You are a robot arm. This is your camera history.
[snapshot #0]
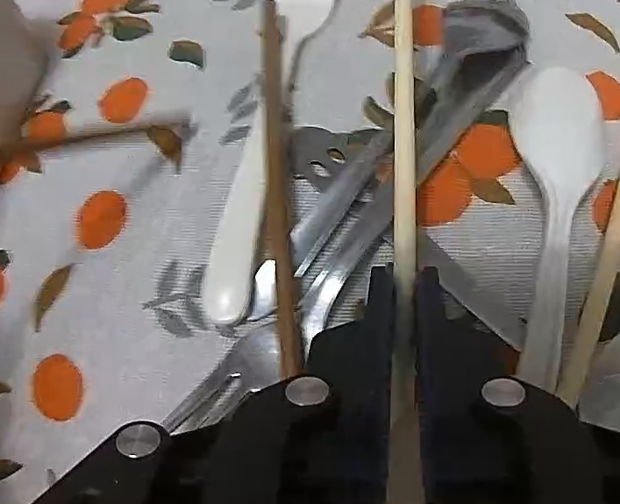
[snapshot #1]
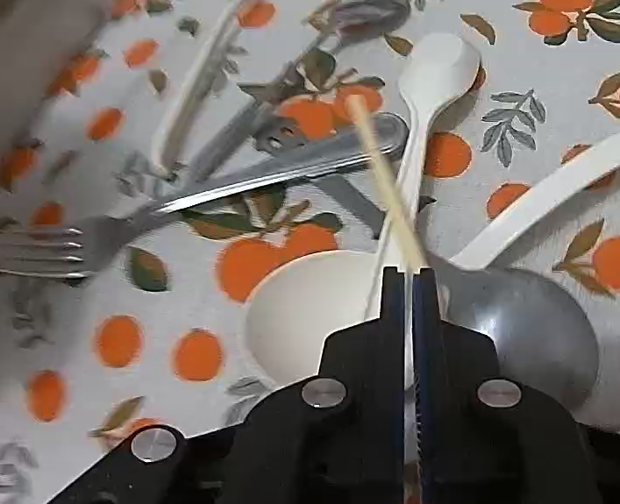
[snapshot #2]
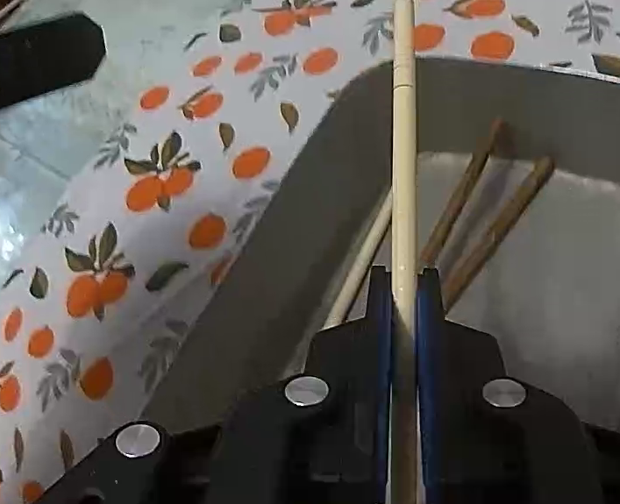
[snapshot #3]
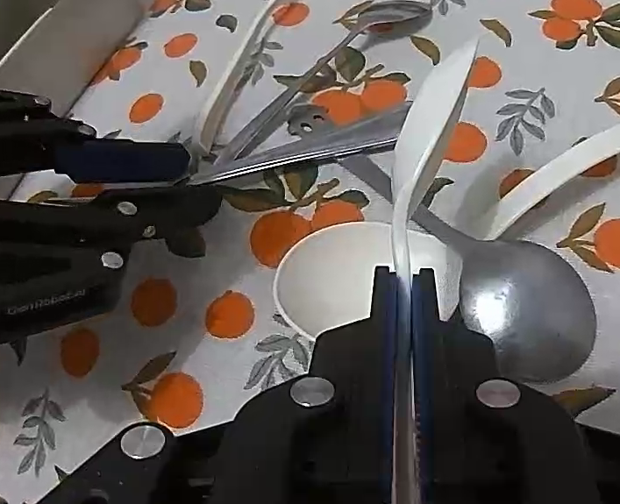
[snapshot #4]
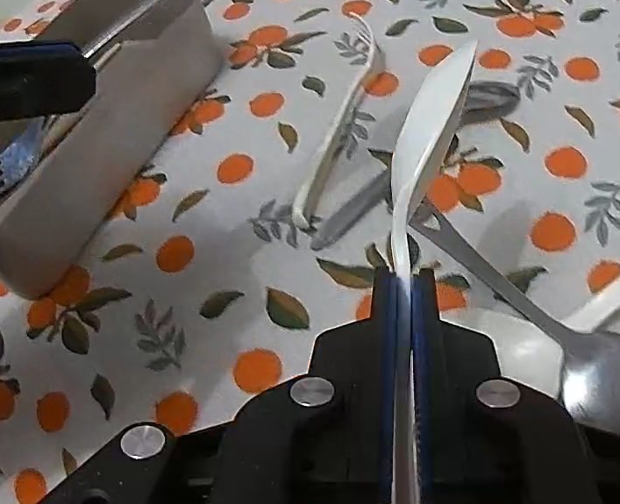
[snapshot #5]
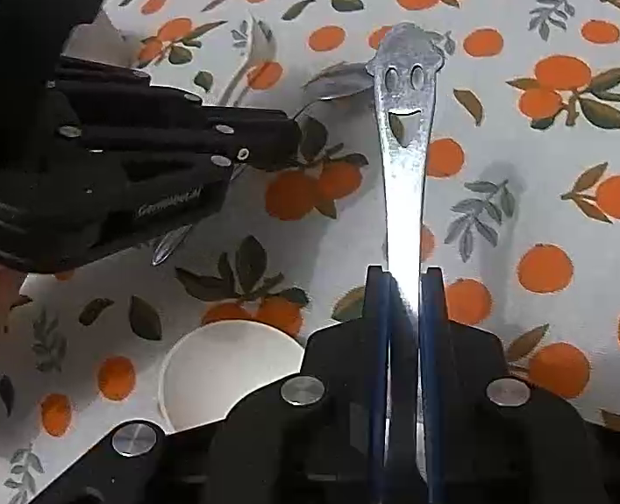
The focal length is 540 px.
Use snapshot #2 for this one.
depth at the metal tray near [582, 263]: 173 millimetres.
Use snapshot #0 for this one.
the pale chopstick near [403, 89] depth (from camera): 151 millimetres.
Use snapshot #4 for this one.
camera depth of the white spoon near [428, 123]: 140 millimetres.
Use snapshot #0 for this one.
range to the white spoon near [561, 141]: 138 millimetres.
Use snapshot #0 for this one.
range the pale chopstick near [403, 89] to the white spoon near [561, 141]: 49 millimetres.
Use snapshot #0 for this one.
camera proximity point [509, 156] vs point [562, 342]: Point [562, 342].
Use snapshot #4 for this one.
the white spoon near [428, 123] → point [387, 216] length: 111 millimetres.
